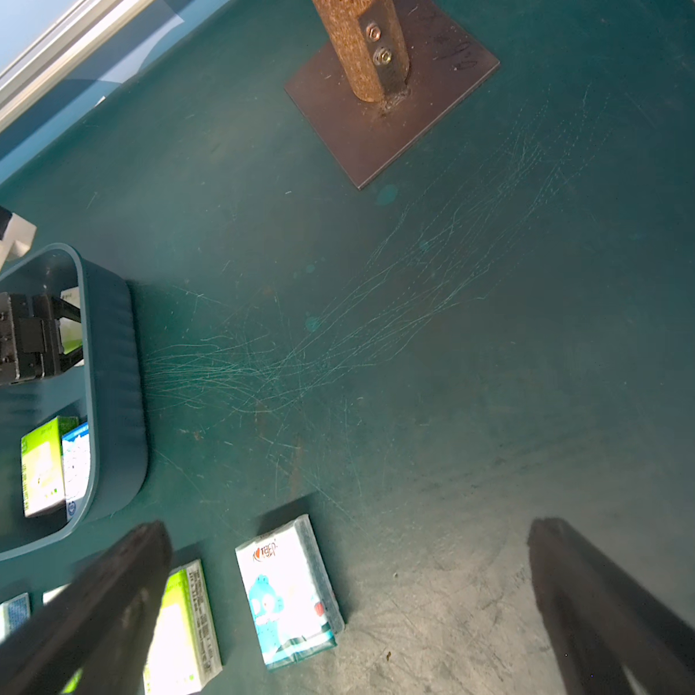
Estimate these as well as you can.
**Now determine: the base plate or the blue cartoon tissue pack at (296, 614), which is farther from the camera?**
The base plate, it's more distant.

